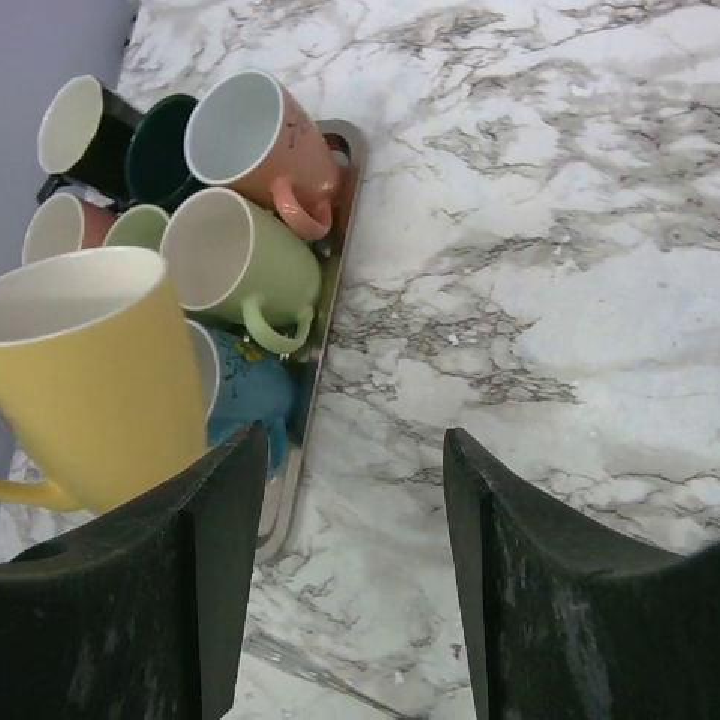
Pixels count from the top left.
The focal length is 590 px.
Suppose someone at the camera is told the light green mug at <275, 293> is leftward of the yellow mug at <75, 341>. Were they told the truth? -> no
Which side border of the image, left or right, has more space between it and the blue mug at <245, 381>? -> right
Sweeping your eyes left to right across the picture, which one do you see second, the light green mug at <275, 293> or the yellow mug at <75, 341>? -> the light green mug
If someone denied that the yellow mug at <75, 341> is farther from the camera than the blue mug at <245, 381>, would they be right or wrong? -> right
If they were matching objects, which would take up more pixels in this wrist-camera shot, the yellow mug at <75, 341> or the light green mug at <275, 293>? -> the yellow mug
